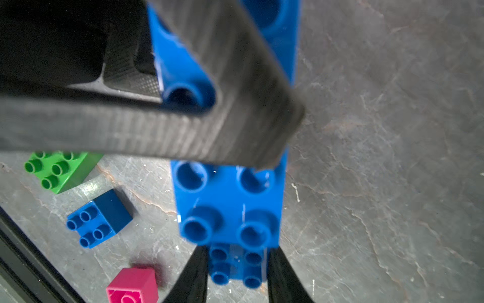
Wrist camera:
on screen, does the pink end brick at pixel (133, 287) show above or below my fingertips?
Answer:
below
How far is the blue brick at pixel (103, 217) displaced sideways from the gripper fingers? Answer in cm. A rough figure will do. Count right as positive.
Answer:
-11
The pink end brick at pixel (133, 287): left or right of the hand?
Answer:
left
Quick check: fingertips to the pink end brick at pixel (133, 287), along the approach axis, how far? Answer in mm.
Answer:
15
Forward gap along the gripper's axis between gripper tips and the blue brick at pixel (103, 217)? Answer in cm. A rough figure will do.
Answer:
3
